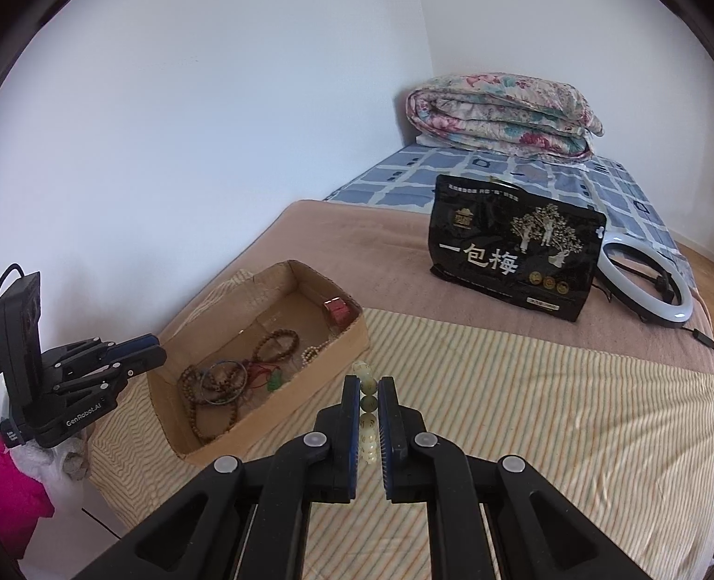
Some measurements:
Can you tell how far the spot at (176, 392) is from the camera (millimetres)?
Looks like 323 millimetres.
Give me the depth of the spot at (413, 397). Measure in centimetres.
Roughly 28.4 centimetres.
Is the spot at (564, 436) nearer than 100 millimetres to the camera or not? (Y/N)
N
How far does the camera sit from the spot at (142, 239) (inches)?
I'd say 15.5 inches.
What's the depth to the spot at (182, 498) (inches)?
I'd estimate 1.9 inches.
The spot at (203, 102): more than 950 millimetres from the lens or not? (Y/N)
N
